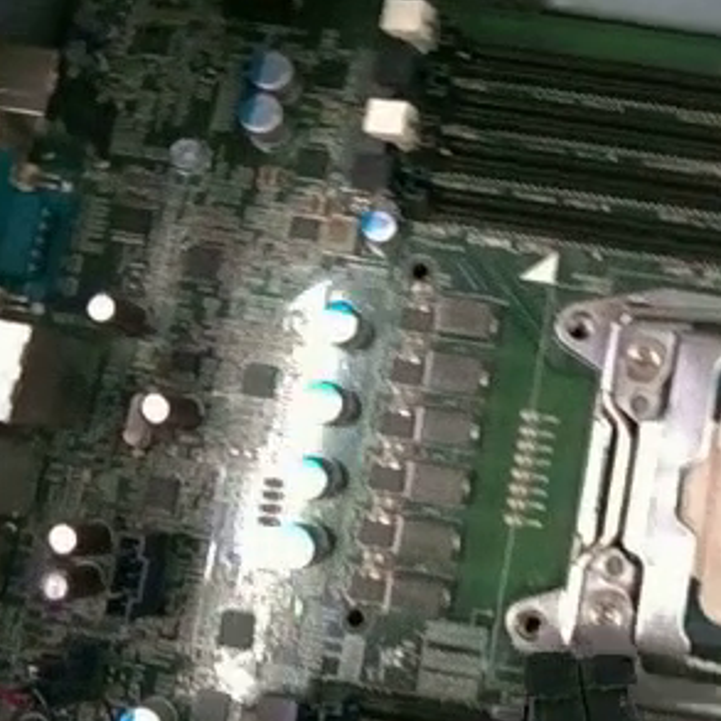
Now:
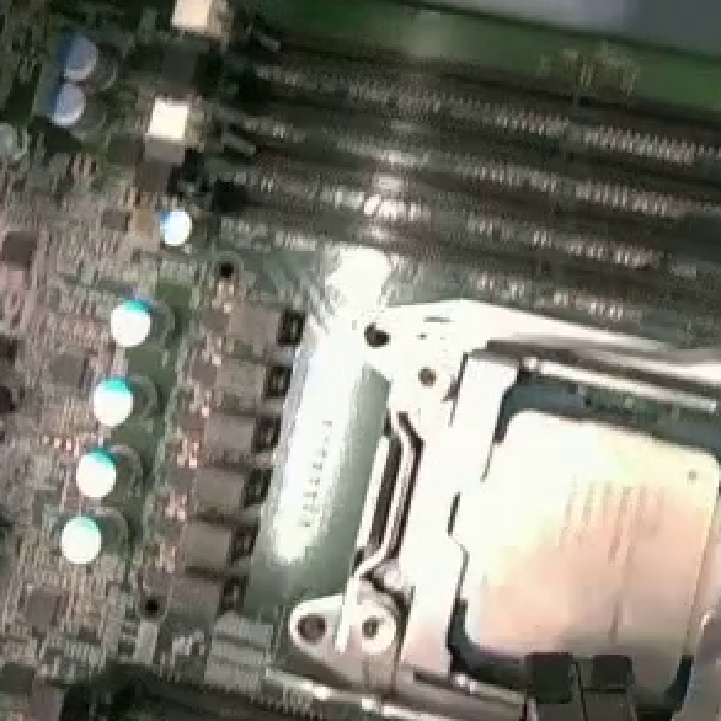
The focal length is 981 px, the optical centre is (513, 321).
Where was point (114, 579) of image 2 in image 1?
[313, 593]
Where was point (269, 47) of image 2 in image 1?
[462, 56]
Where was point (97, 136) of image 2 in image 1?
[283, 148]
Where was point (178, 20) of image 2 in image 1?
[388, 26]
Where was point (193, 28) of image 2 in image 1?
[404, 33]
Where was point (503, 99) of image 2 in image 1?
[685, 100]
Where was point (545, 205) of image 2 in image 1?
out of view
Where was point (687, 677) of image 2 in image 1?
out of view
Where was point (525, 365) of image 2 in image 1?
out of view
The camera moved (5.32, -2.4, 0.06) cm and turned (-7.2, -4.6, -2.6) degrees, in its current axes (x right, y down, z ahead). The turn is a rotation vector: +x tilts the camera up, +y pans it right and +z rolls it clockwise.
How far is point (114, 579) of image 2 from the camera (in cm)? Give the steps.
Same point in image 1: (313, 593)
Lens distortion: small
Corrected for the turn = (313, 593) rotated by (7.2, 4.6, 2.6) degrees = (389, 454)
Disparity in x = 389 - 114 = 275 px
Pixels from centre = 389 - 513 = -124 px
Depth = (focal length * move right - pixels from centre * move ahead) / disparity = (981 * 5.32 - (-124) * 0.06) / 275 = (5218.92 - (-7.44)) / 275 = 5226.36 / 275 = 19.0 cm
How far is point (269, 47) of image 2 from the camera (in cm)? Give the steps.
Same point in image 1: (462, 56)
Lens distortion: small
Corrected for the turn = (462, 56) rotated by (7.2, 4.6, 2.6) degrees = (556, -82)
Disparity in x = 556 - 269 = 287 px
Pixels from centre = 556 - 513 = 43 px
Depth = (focal length * move right - pixels from centre * move ahead) / disparity = (981 * 5.32 - 43 * 0.06) / 287 = (5218.92 - 2.58) / 287 = 5216.34 / 287 = 18.2 cm
